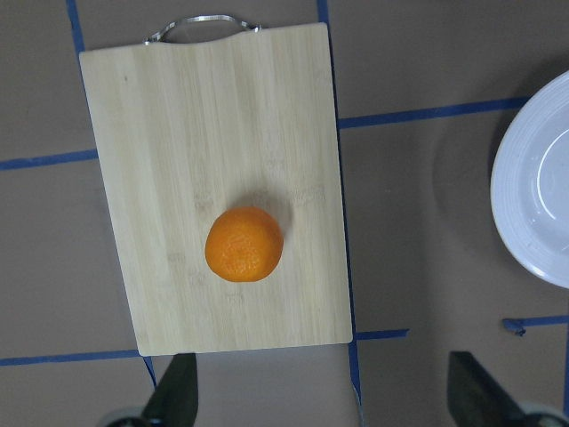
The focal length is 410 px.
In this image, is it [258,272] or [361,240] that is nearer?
[258,272]

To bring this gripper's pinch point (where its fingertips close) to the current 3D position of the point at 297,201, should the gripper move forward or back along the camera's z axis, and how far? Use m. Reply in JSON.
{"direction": "forward", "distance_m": 0.255}

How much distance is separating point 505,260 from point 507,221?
6.3 centimetres

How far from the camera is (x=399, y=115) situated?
0.405m

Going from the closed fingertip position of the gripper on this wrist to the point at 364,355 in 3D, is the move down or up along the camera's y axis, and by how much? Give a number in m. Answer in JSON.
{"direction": "down", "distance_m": 0.101}

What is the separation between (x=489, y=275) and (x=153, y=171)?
36.8cm

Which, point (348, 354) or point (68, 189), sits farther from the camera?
point (348, 354)

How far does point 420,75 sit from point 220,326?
1.086 feet

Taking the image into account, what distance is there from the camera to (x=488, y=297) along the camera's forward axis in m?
0.447

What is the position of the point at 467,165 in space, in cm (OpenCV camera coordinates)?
(18.1, -5.0, 41.5)

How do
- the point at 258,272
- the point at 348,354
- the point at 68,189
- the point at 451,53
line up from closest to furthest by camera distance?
the point at 258,272
the point at 451,53
the point at 68,189
the point at 348,354

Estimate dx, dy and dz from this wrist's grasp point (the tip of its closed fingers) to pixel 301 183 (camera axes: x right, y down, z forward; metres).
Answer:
(0.002, -0.089, 0.251)

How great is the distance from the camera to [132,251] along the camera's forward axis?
0.436 meters

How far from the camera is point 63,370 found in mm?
491

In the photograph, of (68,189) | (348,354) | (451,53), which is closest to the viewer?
(451,53)

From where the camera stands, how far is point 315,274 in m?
0.433

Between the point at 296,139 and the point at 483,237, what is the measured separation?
22.1 centimetres

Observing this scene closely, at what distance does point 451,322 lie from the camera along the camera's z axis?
45.5 centimetres

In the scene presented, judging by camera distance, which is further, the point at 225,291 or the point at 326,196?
the point at 225,291

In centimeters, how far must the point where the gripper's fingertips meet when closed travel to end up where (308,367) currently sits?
33.5

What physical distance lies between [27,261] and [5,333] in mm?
98

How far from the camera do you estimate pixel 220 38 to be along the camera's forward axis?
1.290 feet

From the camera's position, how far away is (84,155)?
42.6 cm

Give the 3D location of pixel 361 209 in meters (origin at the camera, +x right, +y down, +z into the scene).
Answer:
(0.077, -0.006, 0.429)

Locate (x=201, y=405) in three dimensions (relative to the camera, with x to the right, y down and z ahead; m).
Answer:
(-0.102, 0.227, 0.492)

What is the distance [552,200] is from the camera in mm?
411

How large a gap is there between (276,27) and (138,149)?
180 millimetres
